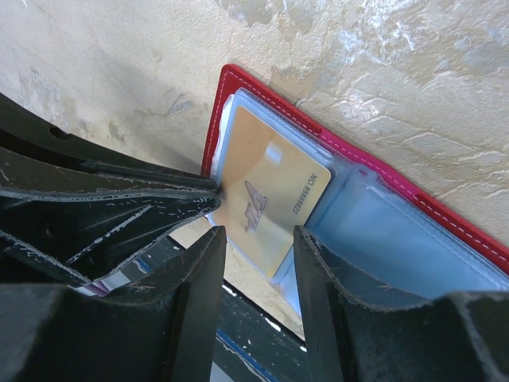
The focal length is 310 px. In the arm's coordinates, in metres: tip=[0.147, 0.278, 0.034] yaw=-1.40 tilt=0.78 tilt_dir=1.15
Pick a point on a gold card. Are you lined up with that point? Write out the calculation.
Gold card: pixel (273, 183)
Going straight down, the gripper lands at: (275, 221)
Error right in the image ≈ -0.001 m
Error up in the image ≈ 0.022 m
Image right, in the arm's axes = (cos(yaw), sin(yaw)) = (cos(-1.40), sin(-1.40)) = (0.170, -0.985)
Image up, in the arm's axes = (-sin(yaw), cos(yaw)) = (0.985, 0.170)
Move = error right × image right + error up × image up = -0.001 × (0.170, -0.985) + 0.022 × (0.985, 0.170) = (0.021, 0.005) m
Target = tip + move = (0.147, 0.278) + (0.021, 0.005) = (0.168, 0.283) m
Distance to move = √(0.021² + 0.005²) = 0.022 m
Lined up (within 0.02 m)? 0.022 ≥ 0.02, so no
